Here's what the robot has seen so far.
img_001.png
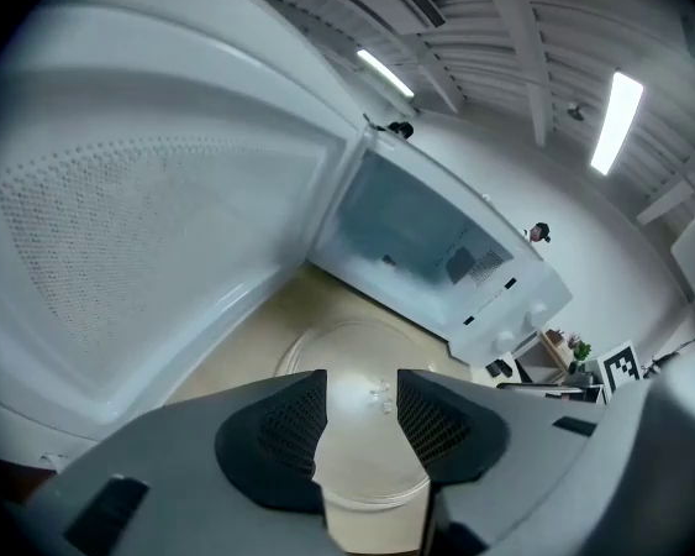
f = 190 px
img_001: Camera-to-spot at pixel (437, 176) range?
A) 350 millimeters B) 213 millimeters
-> B)
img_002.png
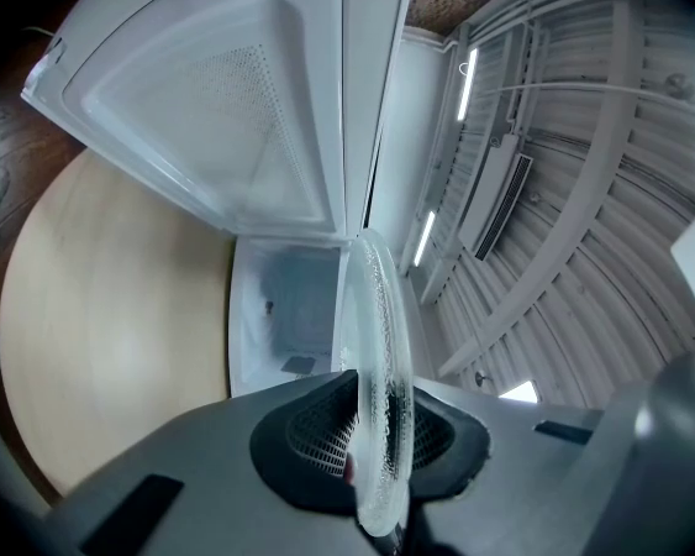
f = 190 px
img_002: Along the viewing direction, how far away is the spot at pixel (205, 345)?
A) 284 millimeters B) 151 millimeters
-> A)
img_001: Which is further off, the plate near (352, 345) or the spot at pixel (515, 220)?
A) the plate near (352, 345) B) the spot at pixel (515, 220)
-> B)
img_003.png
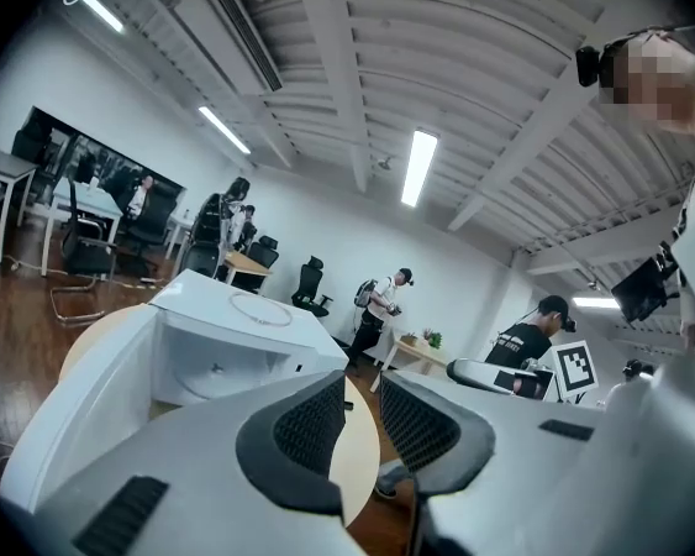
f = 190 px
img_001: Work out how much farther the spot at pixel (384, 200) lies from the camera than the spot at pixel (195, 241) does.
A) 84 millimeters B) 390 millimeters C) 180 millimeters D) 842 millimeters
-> B)
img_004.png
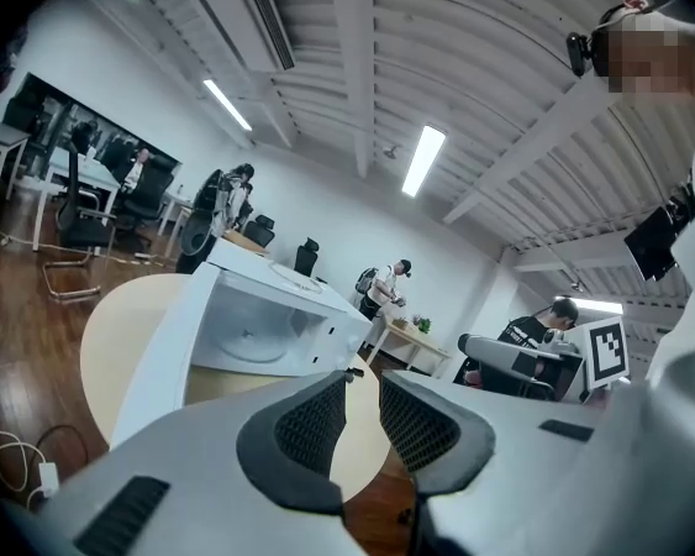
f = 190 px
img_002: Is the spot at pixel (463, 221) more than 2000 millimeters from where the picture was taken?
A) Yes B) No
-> A)
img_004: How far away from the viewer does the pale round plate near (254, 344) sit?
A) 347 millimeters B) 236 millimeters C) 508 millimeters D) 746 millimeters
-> C)
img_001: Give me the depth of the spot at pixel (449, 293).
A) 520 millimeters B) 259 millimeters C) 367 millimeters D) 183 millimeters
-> C)
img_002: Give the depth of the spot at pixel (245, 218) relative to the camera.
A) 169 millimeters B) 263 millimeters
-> B)
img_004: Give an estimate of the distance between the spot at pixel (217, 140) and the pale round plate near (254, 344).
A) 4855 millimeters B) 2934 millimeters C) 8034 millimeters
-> A)
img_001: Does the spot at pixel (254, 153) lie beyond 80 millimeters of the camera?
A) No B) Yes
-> B)
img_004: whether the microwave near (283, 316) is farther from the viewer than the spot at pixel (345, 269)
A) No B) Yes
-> A)
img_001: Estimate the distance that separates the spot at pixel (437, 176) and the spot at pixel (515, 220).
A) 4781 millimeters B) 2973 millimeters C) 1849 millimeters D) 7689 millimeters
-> B)
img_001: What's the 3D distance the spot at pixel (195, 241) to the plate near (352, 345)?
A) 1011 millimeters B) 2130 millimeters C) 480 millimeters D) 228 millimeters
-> D)
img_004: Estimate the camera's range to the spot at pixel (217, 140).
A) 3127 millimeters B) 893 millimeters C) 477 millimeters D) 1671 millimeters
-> A)
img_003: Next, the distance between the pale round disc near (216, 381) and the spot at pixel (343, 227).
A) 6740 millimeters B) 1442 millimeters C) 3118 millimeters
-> C)
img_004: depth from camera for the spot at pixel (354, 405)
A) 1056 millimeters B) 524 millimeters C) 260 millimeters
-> B)
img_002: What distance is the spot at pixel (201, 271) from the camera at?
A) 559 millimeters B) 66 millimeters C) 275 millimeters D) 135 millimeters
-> C)
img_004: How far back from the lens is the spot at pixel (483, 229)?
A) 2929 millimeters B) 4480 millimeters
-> A)
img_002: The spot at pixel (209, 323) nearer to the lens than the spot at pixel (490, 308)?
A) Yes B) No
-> A)
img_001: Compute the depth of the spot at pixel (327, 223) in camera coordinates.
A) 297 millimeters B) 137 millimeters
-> A)
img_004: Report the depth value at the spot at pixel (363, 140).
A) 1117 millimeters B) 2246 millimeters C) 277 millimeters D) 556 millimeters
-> B)
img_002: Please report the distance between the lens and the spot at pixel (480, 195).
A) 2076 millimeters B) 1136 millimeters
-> A)
